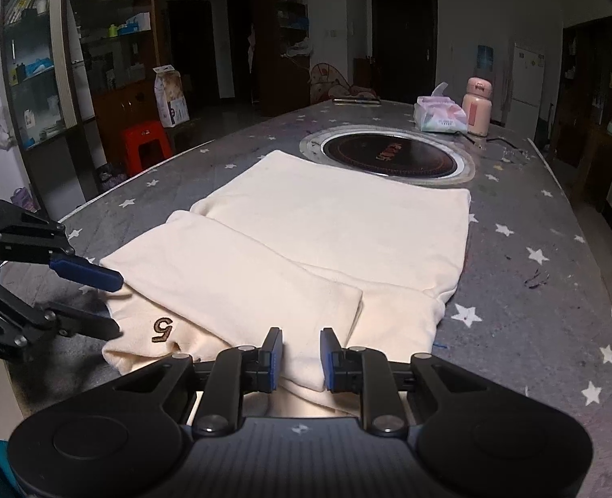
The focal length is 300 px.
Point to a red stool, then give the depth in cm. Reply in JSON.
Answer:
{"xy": [145, 143], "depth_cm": 171.8}

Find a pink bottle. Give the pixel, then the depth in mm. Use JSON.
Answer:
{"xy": [476, 106], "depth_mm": 596}

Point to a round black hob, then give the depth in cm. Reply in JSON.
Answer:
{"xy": [389, 155], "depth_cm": 48.3}

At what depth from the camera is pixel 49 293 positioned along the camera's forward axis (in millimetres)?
219

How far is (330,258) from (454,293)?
0.341 feet

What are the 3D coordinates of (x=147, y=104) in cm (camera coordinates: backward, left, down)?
(-186.7, 120.5, -112.2)

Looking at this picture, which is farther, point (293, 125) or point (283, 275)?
point (293, 125)

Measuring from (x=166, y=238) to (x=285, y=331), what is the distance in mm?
147

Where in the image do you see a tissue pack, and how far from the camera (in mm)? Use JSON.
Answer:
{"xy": [439, 118], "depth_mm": 591}

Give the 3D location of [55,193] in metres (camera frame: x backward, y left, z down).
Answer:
(-1.385, 1.588, -0.379)

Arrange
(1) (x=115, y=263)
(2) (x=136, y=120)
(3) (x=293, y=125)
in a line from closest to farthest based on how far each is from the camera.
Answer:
(1) (x=115, y=263) → (3) (x=293, y=125) → (2) (x=136, y=120)

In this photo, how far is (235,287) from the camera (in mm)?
200

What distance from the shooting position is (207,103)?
4.279 metres

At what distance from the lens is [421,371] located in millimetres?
76

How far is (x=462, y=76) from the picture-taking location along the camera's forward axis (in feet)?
11.652

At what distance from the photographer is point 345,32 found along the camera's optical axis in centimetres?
332.1

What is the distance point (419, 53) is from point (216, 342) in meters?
5.052

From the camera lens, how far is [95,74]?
150.1cm

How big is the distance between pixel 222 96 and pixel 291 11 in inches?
73.51

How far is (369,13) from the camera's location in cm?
359.8

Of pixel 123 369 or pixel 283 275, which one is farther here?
pixel 283 275
